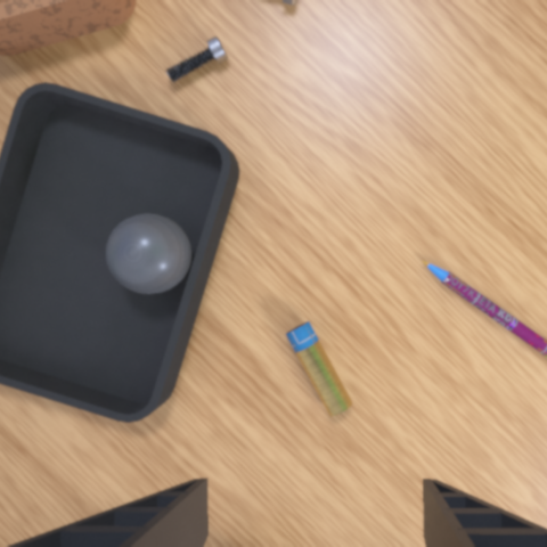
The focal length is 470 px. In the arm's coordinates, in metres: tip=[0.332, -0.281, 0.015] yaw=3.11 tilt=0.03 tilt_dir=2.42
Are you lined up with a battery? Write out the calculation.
Battery: pixel (319, 368)
Where the gripper would land: (325, 395)
Gap right in the image ~ -0.002 m
Gap up in the image ~ 0.014 m
Image right, in the arm's axes = (cos(yaw), sin(yaw)) = (cos(3.11), sin(3.11)) = (-1.000, 0.032)
Image up, in the arm's axes = (-sin(yaw), cos(yaw)) = (-0.032, -1.000)
Move = gap right * image right + gap up * image up = -0.002 * (-1.000, 0.032) + 0.014 * (-0.032, -1.000) = (0.002, -0.014) m
New position = tip + move = (0.332, -0.281) + (0.002, -0.014) = (0.334, -0.295) m
Length of the move = sqrt(0.002**2 + (-0.014)**2) = 0.014 m
Lined up (within 0.02 m)? 0.014 < 0.02, so yes
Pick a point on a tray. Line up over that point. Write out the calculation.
Tray: pixel (57, 251)
Where the gripper would land: (325, 395)
Gap right in the image ~ -0.146 m
Gap up in the image ~ 0.077 m
Image right, in the arm's axes = (cos(yaw), sin(yaw)) = (cos(3.11), sin(3.11)) = (-1.000, 0.032)
Image up, in the arm's axes = (-sin(yaw), cos(yaw)) = (-0.032, -1.000)
Move = gap right * image right + gap up * image up = -0.146 * (-1.000, 0.032) + 0.077 * (-0.032, -1.000) = (0.144, -0.082) m
New position = tip + move = (0.332, -0.281) + (0.144, -0.082) = (0.476, -0.363) m
Length of the move = sqrt(0.144**2 + (-0.082)**2) = 0.166 m
Lined up before moving (within 0.02 m)? 0.166 >= 0.02, so no
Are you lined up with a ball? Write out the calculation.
Ball: pixel (148, 253)
Where the gripper would land: (325, 395)
Gap right in the image ~ -0.079 m
Gap up in the image ~ 0.074 m
Image right, in the arm's axes = (cos(yaw), sin(yaw)) = (cos(3.11), sin(3.11)) = (-1.000, 0.032)
Image up, in the arm's axes = (-sin(yaw), cos(yaw)) = (-0.032, -1.000)
Move = gap right * image right + gap up * image up = -0.079 * (-1.000, 0.032) + 0.074 * (-0.032, -1.000) = (0.077, -0.077) m
New position = tip + move = (0.332, -0.281) + (0.077, -0.077) = (0.409, -0.358) m
Length of the move = sqrt(0.077**2 + (-0.077)**2) = 0.109 m
Lined up (within 0.02 m)? 0.109 >= 0.02, so no
